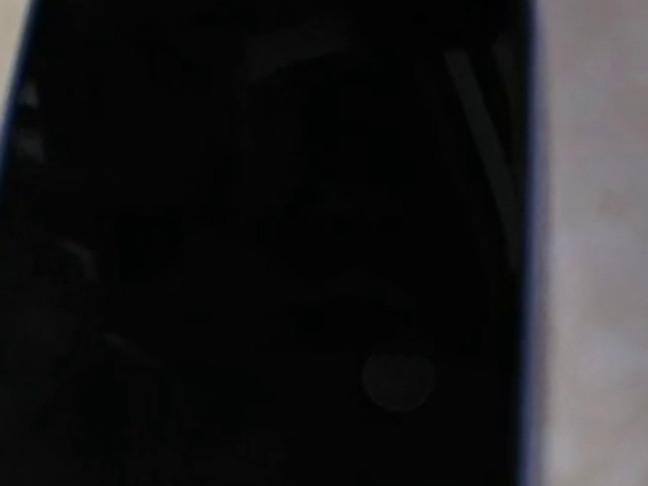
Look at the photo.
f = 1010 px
**Question:** Determine the distance from the spot at pixel x=166, y=159 to the spot at pixel x=569, y=295. I need it in centimetres. No need to be exact.
**Answer:** 6

**Question:** How far off is the spot at pixel x=16, y=76 from whoever took this picture? I need it in centimetres. No need to be exact.
**Answer:** 13

**Question:** Guess how far the spot at pixel x=569, y=295 is from the lens. I need it in centimetres. No need to be exact.
**Answer:** 14

**Question:** distance camera the spot at pixel x=567, y=421
I need it in centimetres. No need to be exact.
**Answer:** 13

**Question:** Range to the spot at pixel x=162, y=60? I need it in centimetres. No need to be exact.
**Answer:** 13

**Question:** Give me the range from the camera to the spot at pixel x=530, y=295. I need it in centimetres. No need to be exact.
**Answer:** 13

**Question:** How much distance separates the camera from the spot at pixel x=166, y=159? I need it in centimetres. No need to be exact.
**Answer:** 13

**Question:** How far are the spot at pixel x=508, y=81 and the spot at pixel x=567, y=421 from each other? I need it in centimetres. No need to be exact.
**Answer:** 5

